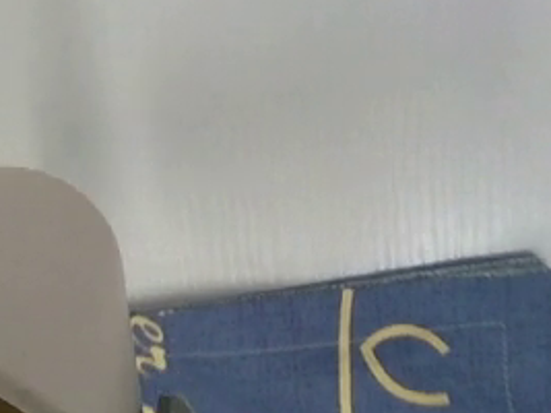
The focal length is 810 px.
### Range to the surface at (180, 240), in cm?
31.0 cm

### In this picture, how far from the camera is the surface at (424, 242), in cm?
31.3 cm

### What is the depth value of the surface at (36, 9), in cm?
30.4 cm

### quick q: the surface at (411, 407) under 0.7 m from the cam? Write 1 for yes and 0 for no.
1

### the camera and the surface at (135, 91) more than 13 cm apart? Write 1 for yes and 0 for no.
1

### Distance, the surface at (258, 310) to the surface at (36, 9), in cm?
14.1 cm

